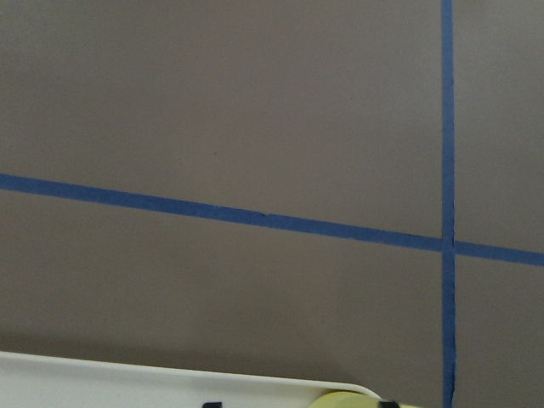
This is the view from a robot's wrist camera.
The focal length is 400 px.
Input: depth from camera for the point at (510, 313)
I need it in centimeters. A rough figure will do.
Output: 27 cm
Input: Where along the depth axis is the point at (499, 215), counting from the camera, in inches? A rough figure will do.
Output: 11 in
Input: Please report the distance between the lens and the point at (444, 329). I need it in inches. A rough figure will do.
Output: 10 in
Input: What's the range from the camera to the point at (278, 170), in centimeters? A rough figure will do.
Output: 26 cm
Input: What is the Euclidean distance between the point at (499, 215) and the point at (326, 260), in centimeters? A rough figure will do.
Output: 13 cm
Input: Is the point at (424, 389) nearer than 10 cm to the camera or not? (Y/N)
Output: N
